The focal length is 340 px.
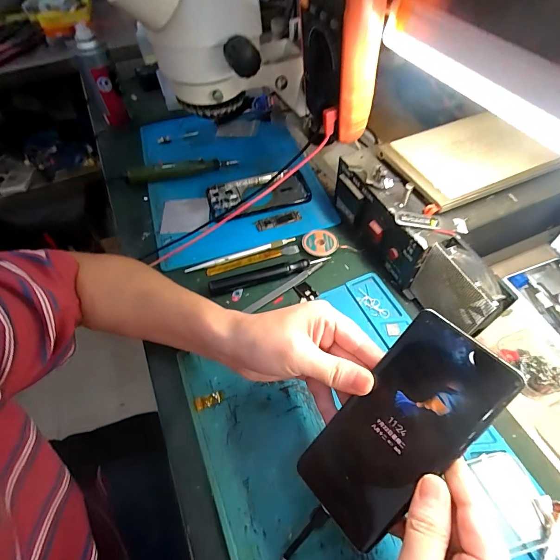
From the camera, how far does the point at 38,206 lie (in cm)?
134.5

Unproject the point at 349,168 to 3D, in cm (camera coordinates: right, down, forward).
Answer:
(8.3, -13.2, 39.9)

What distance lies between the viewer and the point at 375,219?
0.39 meters

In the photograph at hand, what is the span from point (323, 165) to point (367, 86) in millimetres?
230

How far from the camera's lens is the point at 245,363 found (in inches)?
10.52

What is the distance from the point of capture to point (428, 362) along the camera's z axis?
0.748ft

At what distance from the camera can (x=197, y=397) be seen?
0.33 metres

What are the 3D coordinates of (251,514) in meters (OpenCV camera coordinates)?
(-0.023, 0.193, 0.277)

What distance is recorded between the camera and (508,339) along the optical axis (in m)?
0.36

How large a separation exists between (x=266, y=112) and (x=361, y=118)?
1.158 ft

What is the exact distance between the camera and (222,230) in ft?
1.54

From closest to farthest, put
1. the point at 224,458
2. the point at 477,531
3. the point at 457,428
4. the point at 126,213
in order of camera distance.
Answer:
1. the point at 477,531
2. the point at 457,428
3. the point at 224,458
4. the point at 126,213

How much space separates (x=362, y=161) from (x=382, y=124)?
16.5cm

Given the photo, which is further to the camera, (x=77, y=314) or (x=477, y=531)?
(x=77, y=314)

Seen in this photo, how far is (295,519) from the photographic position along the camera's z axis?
275mm

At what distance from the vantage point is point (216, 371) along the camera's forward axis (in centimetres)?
34.9

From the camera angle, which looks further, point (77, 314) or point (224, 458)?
point (77, 314)

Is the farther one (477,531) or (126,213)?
(126,213)

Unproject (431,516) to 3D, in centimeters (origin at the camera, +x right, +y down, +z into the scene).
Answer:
(8.8, 13.7, 19.5)

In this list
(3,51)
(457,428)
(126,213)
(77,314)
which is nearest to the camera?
(457,428)

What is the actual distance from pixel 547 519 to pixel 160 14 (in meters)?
0.57

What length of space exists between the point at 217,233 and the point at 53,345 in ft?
0.76

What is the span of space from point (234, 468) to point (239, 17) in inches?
16.97
